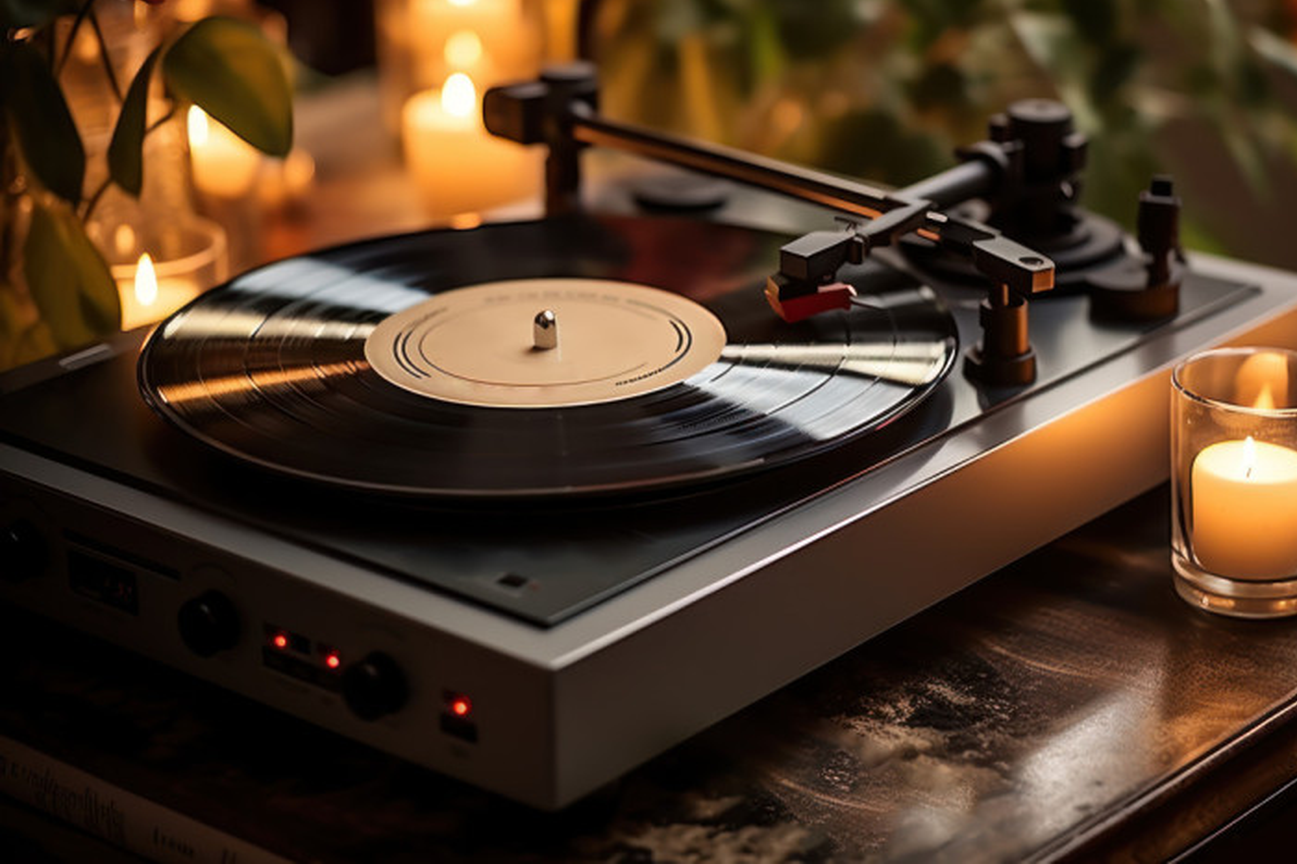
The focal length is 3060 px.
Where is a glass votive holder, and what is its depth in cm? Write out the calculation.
Location: (1257, 478)
Opposite edges: (1247, 617), (1264, 348)
Size in the image = √((1264 - 1247)² + (617 - 348)²) = 270 px
Real size ≈ 9.6 cm
Distance = focal length · real size / size in the image = 3060 · 9.6 / 270 = 108.8 cm
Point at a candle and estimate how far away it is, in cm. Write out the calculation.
Location: (461, 154)
Opposite edges: (409, 98), (509, 200)
Size in the image = √((509 - 409)² + (200 - 98)²) = 143 px
Real size ≈ 7.0 cm
Distance = focal length · real size / size in the image = 3060 · 7.0 / 143 = 149.8 cm
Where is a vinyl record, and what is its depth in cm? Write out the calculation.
Location: (537, 361)
Opposite edges: (137, 372), (953, 350)
Size in the image = √((953 - 137)² + (372 - 350)²) = 816 px
Real size ≈ 29.2 cm
Distance = focal length · real size / size in the image = 3060 · 29.2 / 816 = 109.5 cm
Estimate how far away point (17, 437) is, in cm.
106.7
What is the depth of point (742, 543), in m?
1.006
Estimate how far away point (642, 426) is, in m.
1.044
